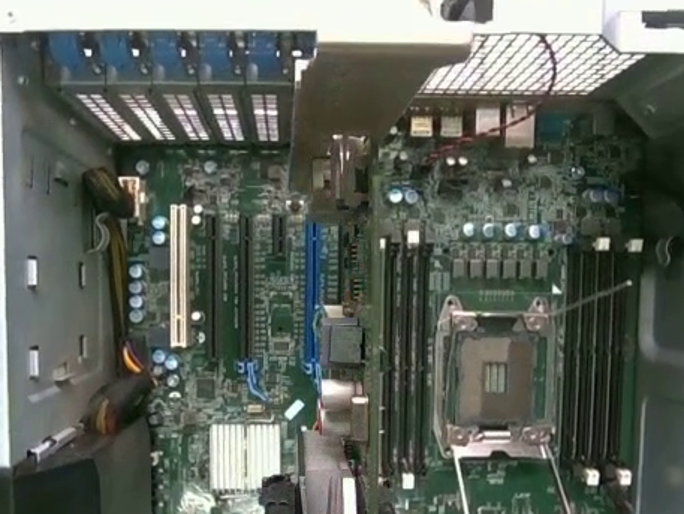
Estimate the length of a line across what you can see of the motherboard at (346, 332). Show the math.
True size ≈ 31.8 cm
Opposite edges: (129, 324), (633, 343)
Size in the image = √((633 - 129)² + (343 - 324)²) = 504 px
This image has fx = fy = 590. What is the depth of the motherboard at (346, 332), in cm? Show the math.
Distance = focal length · true size / size in the image = 590 · 31.8 / 504 = 37.2 cm
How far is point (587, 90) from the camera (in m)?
0.320
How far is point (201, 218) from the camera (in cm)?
36.1
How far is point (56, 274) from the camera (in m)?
0.275
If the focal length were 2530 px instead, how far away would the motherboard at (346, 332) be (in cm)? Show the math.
Distance = focal length · true size / size in the image = 2530 · 31.8 / 504 = 159.6 cm
